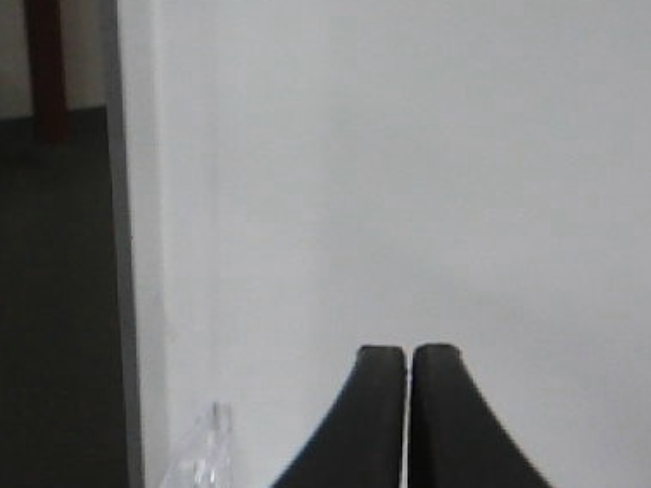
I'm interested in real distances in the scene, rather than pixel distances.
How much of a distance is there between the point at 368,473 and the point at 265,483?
0.283 m

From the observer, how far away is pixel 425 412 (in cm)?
9.7

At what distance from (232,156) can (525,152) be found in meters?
0.105

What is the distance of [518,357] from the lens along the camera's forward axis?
12.25 inches

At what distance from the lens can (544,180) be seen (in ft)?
0.929

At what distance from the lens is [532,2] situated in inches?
10.20

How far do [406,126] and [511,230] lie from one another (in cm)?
5.2

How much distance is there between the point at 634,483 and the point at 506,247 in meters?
0.110

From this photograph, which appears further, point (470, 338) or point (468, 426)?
point (470, 338)

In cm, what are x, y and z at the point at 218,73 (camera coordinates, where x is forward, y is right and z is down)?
(29.8, -3.7, -5.9)

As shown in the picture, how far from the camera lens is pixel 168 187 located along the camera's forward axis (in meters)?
0.341

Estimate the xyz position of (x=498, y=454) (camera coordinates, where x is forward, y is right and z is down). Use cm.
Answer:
(8.7, 1.8, 2.1)

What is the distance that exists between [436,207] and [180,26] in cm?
10.9

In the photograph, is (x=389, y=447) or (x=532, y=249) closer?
(x=389, y=447)

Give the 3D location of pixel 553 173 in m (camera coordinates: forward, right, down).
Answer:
(0.281, 0.077, -0.024)

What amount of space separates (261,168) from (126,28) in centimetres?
6.6

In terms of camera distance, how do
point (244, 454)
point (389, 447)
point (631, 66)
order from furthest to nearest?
1. point (244, 454)
2. point (631, 66)
3. point (389, 447)

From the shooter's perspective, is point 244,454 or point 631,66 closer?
point 631,66

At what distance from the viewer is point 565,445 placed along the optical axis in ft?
1.063

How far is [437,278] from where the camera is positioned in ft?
1.002

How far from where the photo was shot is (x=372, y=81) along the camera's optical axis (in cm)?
28.3

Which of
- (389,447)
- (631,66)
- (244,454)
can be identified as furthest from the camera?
(244,454)

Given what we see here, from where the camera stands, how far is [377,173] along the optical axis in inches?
11.74
